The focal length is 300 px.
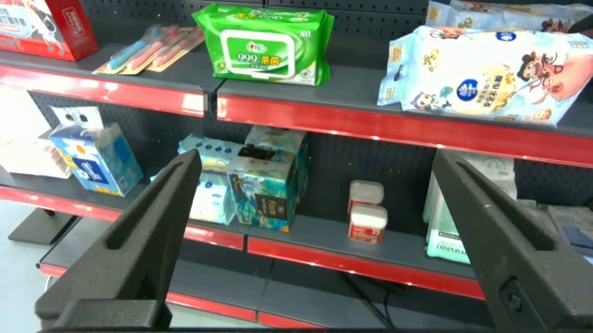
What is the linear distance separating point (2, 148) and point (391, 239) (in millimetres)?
1083

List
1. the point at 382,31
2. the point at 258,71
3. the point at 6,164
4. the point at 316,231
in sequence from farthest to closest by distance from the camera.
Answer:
the point at 6,164 → the point at 316,231 → the point at 382,31 → the point at 258,71

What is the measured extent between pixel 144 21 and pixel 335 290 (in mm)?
927

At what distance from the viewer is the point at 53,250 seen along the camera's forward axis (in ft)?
3.558

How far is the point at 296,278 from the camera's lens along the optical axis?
1.000 m

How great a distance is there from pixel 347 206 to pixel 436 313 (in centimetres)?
47.5

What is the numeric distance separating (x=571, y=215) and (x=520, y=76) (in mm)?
570

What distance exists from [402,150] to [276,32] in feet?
1.645

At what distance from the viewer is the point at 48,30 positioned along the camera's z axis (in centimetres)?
52.9

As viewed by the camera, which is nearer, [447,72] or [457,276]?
[447,72]

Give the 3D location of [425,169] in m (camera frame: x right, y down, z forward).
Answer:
(0.345, -0.006, 0.825)

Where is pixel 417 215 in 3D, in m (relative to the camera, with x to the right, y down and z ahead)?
(0.305, 0.114, 0.781)

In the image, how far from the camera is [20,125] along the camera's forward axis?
938 mm

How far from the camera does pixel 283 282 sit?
99.1 centimetres

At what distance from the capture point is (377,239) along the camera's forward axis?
0.709 m

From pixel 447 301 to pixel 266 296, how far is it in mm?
572

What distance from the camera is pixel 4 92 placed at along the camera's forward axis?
898 mm

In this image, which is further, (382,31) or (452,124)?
(382,31)

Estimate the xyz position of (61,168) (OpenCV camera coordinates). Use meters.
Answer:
(-0.660, -0.009, 0.833)

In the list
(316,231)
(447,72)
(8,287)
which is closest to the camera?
(447,72)

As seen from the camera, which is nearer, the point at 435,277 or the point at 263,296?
the point at 435,277

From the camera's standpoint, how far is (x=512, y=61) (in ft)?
1.220

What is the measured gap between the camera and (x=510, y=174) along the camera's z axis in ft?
2.279
